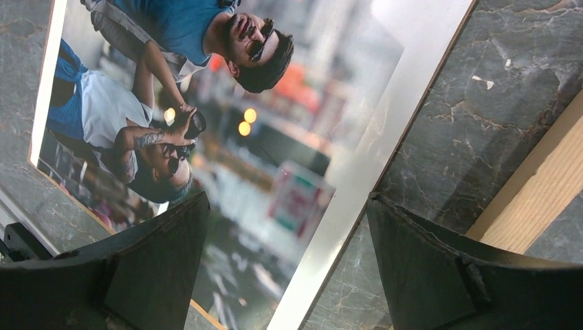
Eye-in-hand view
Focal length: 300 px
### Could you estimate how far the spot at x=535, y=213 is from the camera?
110mm

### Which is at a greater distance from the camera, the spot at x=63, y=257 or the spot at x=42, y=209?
the spot at x=42, y=209

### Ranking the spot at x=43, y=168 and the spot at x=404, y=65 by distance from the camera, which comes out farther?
the spot at x=43, y=168

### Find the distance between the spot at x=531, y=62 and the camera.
121mm

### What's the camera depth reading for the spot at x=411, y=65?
138mm

